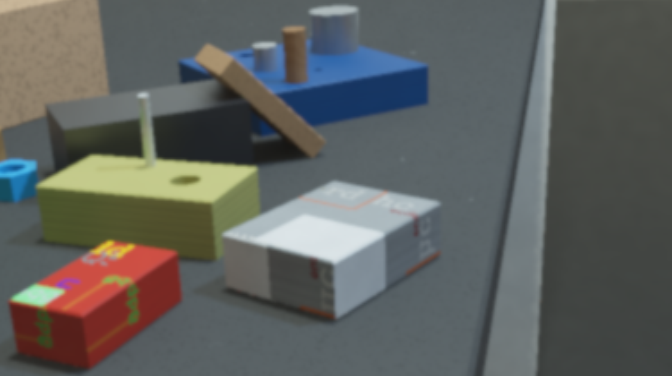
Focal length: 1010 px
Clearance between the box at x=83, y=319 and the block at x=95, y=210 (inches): 1.5
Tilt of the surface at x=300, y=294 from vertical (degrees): 0
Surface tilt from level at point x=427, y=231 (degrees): 90
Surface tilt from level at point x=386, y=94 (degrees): 90
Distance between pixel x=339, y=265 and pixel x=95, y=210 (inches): 5.1
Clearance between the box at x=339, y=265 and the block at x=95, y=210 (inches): 0.9
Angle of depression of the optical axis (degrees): 19
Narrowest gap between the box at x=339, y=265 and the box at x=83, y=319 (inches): 0.8
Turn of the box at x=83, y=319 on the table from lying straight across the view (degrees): 66
